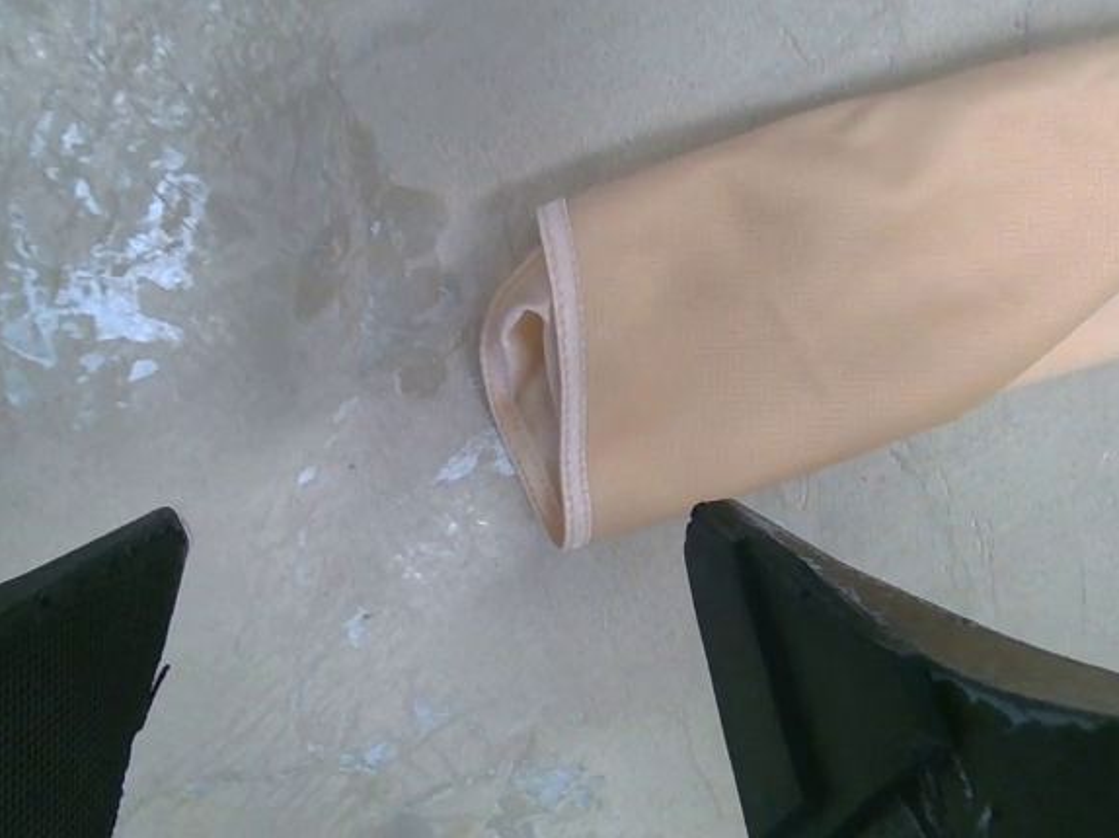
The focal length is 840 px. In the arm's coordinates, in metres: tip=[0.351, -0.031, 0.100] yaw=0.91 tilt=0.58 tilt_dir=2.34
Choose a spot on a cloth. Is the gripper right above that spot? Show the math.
Cloth: at (786, 297)
Where the gripper would land: (432, 384)
Gap right in the image ≈ 0.090 m
Gap up in the image ≈ 0.027 m
Image right, in the arm's axes = (cos(yaw), sin(yaw)) = (cos(0.91), sin(0.91)) = (0.614, 0.790)
Image up, in the arm's axes = (-sin(yaw), cos(yaw)) = (-0.790, 0.614)
Move = gap right × image right + gap up × image up = 0.090 × (0.614, 0.790) + 0.027 × (-0.790, 0.614) = (0.034, 0.088) m
New position = tip + move = (0.351, -0.031) + (0.034, 0.088) = (0.385, 0.057) m
Length of the move = √(0.034² + 0.088²) = 0.094 m
Lined up (within 0.02 m)? 0.094 ≥ 0.02, so no
